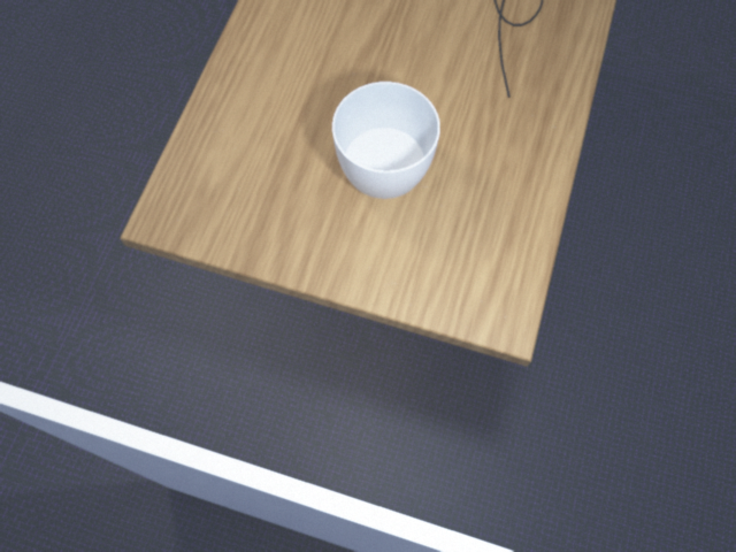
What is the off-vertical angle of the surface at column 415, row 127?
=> 12 degrees
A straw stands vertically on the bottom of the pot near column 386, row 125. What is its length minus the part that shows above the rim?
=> 10 cm
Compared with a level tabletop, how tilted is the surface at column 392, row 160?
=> 0 degrees
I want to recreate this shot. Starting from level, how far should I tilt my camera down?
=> 67 degrees
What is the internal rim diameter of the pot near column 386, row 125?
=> 15 cm
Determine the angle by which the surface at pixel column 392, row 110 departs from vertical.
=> 9 degrees
